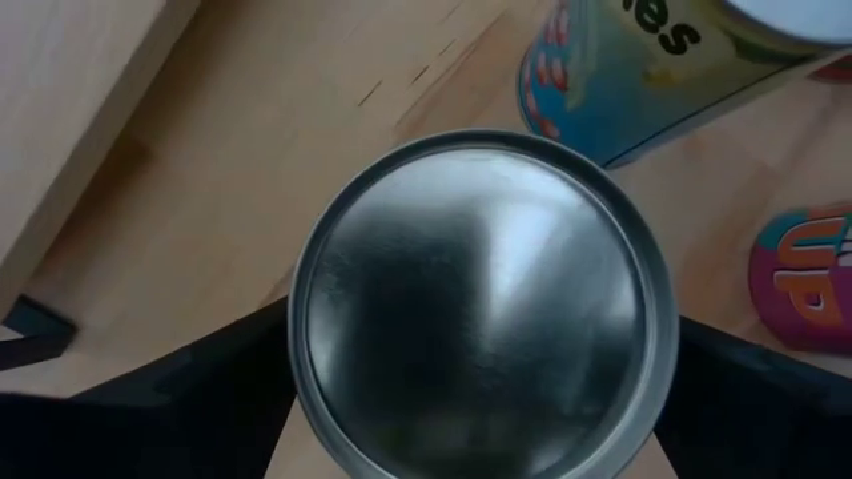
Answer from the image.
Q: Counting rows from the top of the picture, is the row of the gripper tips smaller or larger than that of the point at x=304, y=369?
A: The row number is smaller for the gripper tips.
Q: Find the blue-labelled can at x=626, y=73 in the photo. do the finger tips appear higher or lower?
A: In the photo, the finger tips appear lower than the blue-labelled can at x=626, y=73.
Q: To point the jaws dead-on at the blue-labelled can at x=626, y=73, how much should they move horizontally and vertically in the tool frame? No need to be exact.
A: I'd say 43 mm to the right and 59 mm up.
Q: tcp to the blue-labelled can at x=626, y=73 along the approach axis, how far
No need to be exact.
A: Approx. 29 mm.
